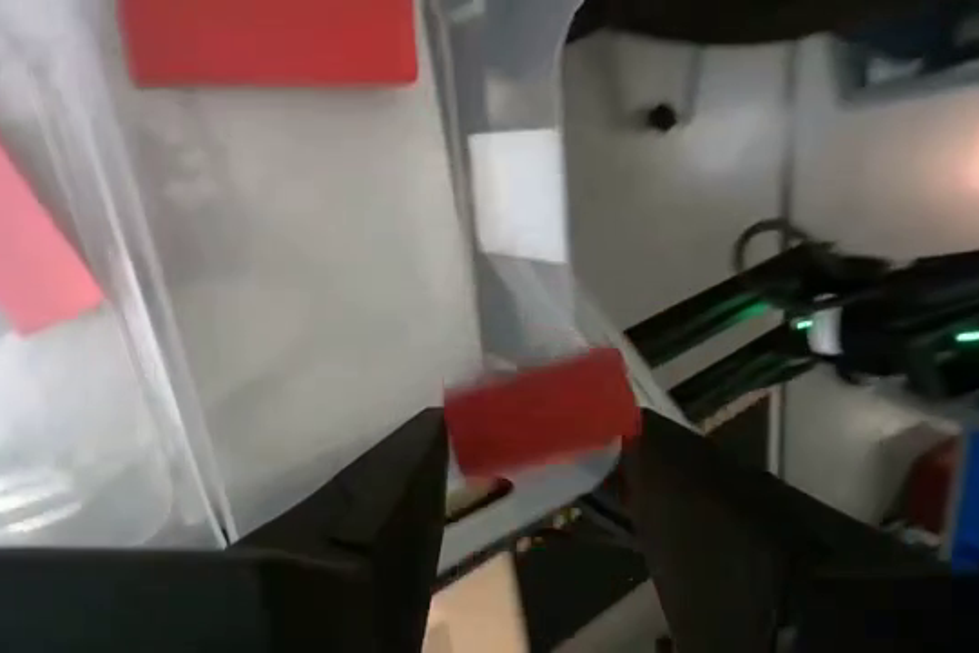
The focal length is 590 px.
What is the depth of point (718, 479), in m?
0.07
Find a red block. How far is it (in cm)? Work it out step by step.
Position in the image: (214, 42)
Opposite edges: (127, 43), (414, 43)
Span in the image = 414 - 127 = 287 px
Physical span: about 9.4 cm
Depth = focal length * physical span / span in the image = 590 * 9.4 / 287 = 19.3 cm
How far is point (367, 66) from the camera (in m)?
0.21
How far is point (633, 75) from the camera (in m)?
1.25
